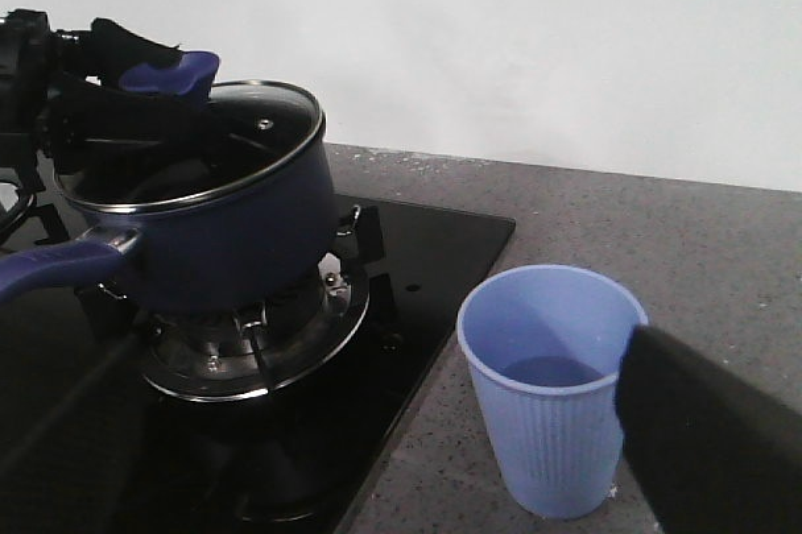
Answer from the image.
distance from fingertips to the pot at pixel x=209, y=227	10.2in.
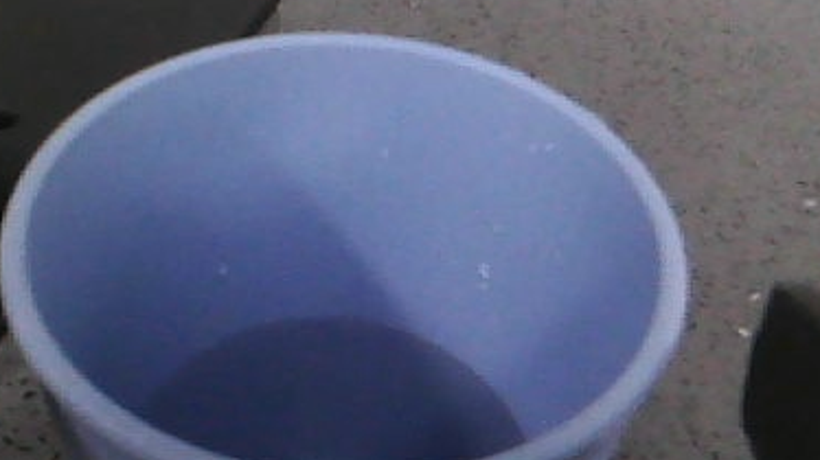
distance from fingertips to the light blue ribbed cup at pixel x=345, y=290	2.4in.
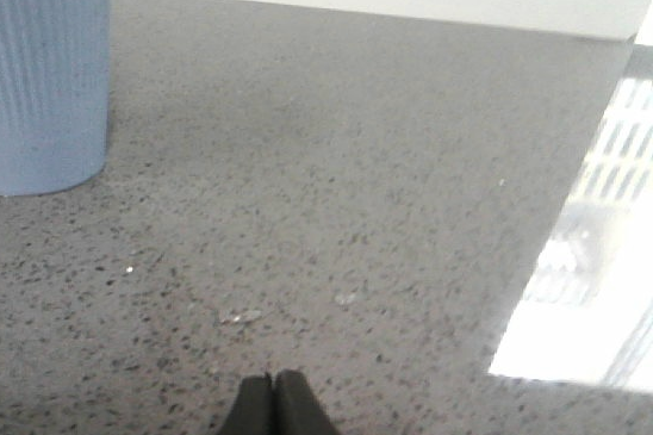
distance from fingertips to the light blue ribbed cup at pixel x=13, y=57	6.0in.
